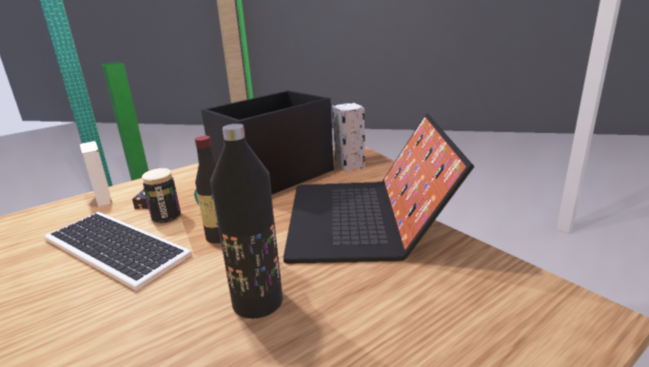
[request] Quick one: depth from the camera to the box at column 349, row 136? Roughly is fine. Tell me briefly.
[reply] 1151 millimetres from the camera.
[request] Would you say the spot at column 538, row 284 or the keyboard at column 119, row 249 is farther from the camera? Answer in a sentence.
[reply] It's the keyboard at column 119, row 249.
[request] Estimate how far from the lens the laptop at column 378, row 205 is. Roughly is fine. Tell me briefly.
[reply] Close to 961 millimetres.
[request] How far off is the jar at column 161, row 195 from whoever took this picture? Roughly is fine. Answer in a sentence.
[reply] I'd say 925 millimetres.
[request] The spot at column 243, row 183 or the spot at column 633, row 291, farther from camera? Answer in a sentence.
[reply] The spot at column 633, row 291 is deeper.
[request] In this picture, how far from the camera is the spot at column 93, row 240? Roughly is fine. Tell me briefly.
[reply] Approximately 873 millimetres.
